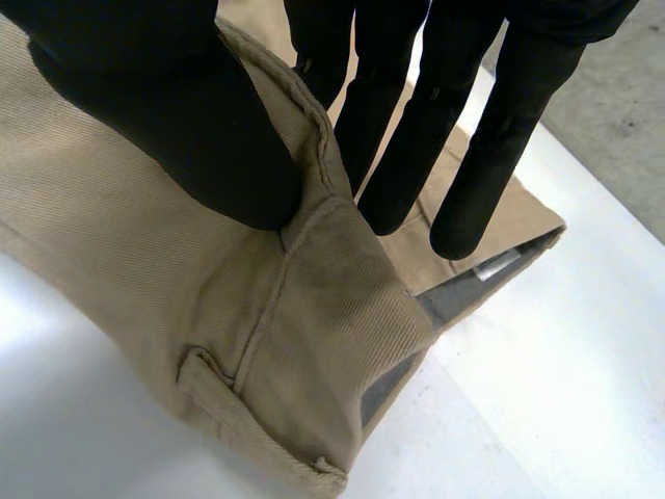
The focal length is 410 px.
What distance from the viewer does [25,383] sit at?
129 mm

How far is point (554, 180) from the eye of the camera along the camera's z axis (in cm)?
49.2

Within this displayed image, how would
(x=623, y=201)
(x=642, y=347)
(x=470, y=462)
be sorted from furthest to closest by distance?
(x=623, y=201) → (x=642, y=347) → (x=470, y=462)

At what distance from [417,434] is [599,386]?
17.1 cm

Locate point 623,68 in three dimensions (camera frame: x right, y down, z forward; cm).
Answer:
(40.0, -24.2, 55.0)

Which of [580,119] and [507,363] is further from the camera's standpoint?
[580,119]

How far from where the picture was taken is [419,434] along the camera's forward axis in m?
0.183

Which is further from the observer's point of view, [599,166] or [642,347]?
[599,166]

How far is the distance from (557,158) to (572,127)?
0.089m

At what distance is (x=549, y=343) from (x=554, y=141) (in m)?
0.444

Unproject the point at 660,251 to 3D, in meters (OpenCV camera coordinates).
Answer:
(0.450, 0.007, 0.551)

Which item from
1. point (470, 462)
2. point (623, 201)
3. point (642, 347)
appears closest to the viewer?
point (470, 462)

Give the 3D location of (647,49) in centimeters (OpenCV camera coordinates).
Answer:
(41.6, -25.7, 53.0)

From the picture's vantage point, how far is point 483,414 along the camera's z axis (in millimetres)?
208

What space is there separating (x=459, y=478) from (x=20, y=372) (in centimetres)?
17.5

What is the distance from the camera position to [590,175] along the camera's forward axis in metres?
0.608

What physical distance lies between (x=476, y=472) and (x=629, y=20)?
0.624 m

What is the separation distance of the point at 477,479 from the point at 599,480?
9.2 cm

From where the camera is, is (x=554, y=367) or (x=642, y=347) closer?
(x=554, y=367)

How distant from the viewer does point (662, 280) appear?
47.9 cm

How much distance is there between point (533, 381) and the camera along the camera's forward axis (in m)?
0.243

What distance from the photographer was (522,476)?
0.197 metres

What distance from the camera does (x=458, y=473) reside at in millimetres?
181
